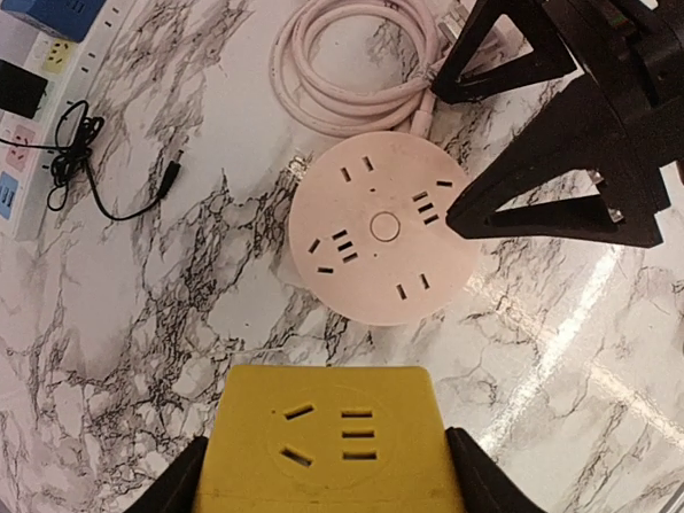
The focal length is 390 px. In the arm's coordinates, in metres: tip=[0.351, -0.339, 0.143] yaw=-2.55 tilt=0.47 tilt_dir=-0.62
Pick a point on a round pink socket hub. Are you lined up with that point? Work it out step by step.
Round pink socket hub: at (377, 250)
Spot straight below the gripper: (327, 455)
Gap right in the image ~ 0.007 m
Gap up in the image ~ 0.055 m
Image right, in the arm's axes = (cos(yaw), sin(yaw)) = (cos(-2.55), sin(-2.55)) = (-0.830, -0.558)
Image up, in the arm's axes = (-sin(yaw), cos(yaw)) = (0.558, -0.830)
Move = gap right * image right + gap up * image up = 0.007 * (-0.830, -0.558) + 0.055 * (0.558, -0.830) = (0.025, -0.050) m
Goal = tip + move = (0.351, -0.339) + (0.025, -0.050) = (0.376, -0.389) m
Distance to move = sqrt(0.025**2 + (-0.050)**2) = 0.056 m
Lined up (within 0.02 m)? 0.056 >= 0.02, so no
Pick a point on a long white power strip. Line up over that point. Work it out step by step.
Long white power strip: at (14, 185)
Spot straight below the gripper: (327, 455)
Gap right in the image ~ -0.275 m
Gap up in the image ~ 0.114 m
Image right, in the arm's axes = (cos(yaw), sin(yaw)) = (cos(-2.55), sin(-2.55)) = (-0.830, -0.558)
Image up, in the arm's axes = (-sin(yaw), cos(yaw)) = (0.558, -0.830)
Move = gap right * image right + gap up * image up = -0.275 * (-0.830, -0.558) + 0.114 * (0.558, -0.830) = (0.292, 0.059) m
Goal = tip + move = (0.351, -0.339) + (0.292, 0.059) = (0.643, -0.280) m
Distance to move = sqrt(0.292**2 + 0.059**2) = 0.298 m
Lined up before moving (within 0.02 m)? 0.298 >= 0.02, so no
